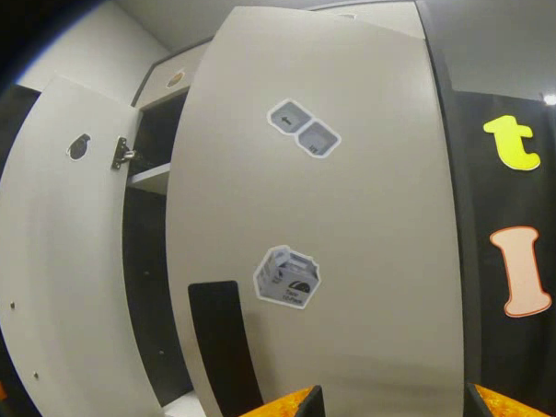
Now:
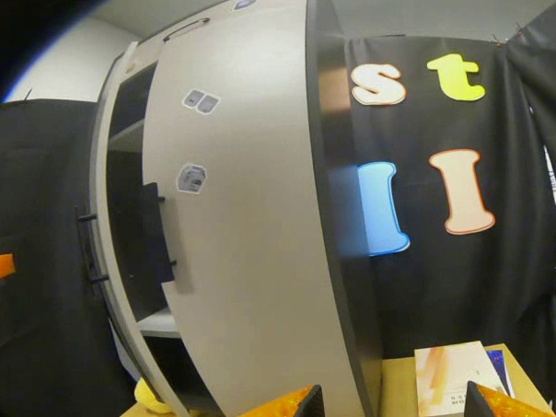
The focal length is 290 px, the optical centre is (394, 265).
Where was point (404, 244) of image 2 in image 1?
hidden
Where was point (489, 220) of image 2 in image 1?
[546, 302]
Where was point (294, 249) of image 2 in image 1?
[431, 377]
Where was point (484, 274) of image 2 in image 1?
[537, 355]
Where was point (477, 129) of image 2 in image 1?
[534, 203]
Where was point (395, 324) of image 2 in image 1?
hidden
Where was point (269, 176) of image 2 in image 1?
[411, 288]
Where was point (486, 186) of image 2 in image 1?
[543, 265]
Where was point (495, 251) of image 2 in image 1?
[547, 331]
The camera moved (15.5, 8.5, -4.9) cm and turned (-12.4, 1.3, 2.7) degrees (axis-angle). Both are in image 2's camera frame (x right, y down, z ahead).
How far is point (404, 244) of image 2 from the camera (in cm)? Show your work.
Match in image 1: hidden, so can't triangulate
Depth by eye ≈ 81.5 cm
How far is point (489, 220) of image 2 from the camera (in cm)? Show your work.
Match in image 1: (546, 302)
Lens distortion: too large to triangulate
Depth by eye ≈ 91.1 cm
